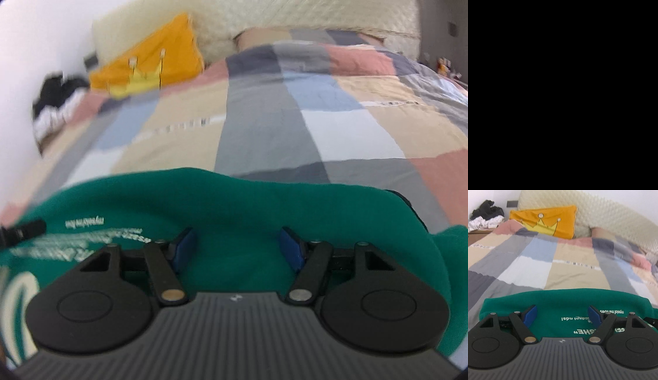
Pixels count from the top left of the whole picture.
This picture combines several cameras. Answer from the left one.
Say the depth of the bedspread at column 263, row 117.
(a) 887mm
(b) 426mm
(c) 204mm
b
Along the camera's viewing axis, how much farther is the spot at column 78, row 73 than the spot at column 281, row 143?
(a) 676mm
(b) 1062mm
a
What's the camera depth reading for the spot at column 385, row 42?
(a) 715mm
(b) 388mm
a
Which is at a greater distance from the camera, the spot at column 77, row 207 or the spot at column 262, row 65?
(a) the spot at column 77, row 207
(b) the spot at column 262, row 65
b
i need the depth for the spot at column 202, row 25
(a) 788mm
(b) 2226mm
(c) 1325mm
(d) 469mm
a
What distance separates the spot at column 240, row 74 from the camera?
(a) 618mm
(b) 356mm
a
